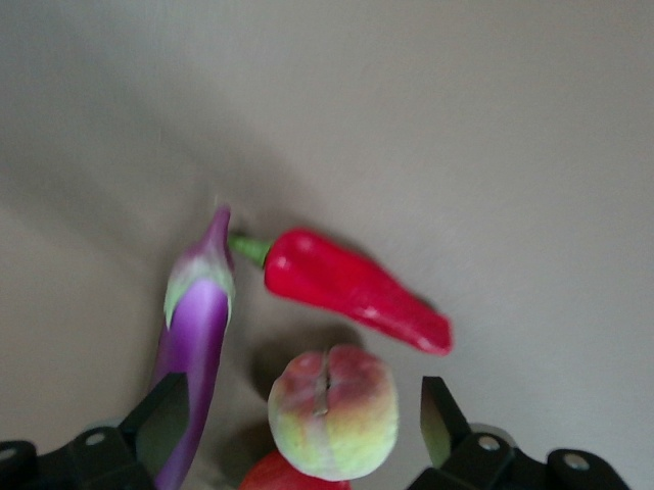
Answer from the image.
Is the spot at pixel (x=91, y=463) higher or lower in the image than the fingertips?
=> Lower.
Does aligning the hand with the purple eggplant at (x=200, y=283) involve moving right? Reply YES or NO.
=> NO.
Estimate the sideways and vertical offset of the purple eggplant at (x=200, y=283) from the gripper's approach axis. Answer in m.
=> Left by 0.060 metres and up by 0.039 metres.
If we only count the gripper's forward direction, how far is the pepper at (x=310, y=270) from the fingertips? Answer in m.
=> 0.065 metres.
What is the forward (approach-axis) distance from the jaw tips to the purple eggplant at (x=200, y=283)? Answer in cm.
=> 5.4 centimetres.
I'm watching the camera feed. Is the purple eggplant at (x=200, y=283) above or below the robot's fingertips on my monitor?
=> Above.
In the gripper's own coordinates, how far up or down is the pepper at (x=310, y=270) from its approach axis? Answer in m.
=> Up by 0.045 metres.
